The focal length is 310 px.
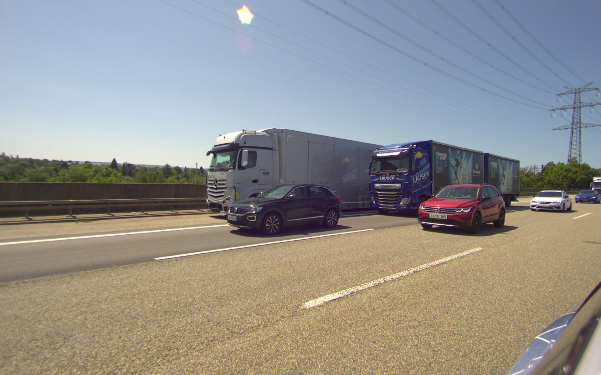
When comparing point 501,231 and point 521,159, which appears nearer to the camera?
point 501,231

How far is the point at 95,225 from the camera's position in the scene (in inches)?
434

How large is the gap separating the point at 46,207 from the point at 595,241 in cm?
1810

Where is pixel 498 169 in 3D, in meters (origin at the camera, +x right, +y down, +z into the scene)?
(15.06, -1.06, 23.16)

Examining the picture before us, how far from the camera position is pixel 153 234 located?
9116 millimetres

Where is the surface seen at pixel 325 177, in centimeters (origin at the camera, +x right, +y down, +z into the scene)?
(152, -35, 1640)

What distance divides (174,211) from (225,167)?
376 centimetres

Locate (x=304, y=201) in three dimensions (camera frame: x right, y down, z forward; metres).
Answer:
(0.25, 0.54, 9.92)

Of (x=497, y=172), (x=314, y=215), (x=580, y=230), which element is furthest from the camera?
(x=497, y=172)

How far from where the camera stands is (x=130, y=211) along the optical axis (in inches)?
569

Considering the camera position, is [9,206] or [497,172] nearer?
[9,206]

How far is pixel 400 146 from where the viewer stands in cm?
1604

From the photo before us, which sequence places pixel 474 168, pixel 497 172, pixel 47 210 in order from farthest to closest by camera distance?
pixel 497 172 > pixel 474 168 > pixel 47 210

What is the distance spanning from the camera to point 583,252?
23.3ft

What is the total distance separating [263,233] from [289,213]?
3.22 feet

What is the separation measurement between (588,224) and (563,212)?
7.51 m

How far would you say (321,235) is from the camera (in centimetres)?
942

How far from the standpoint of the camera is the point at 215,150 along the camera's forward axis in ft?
48.3

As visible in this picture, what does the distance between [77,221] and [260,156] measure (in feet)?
24.5

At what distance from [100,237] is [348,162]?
1259 centimetres

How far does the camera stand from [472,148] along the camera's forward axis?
20180mm

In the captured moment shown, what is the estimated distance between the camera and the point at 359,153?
18.3 m

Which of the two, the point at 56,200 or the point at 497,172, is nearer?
the point at 56,200
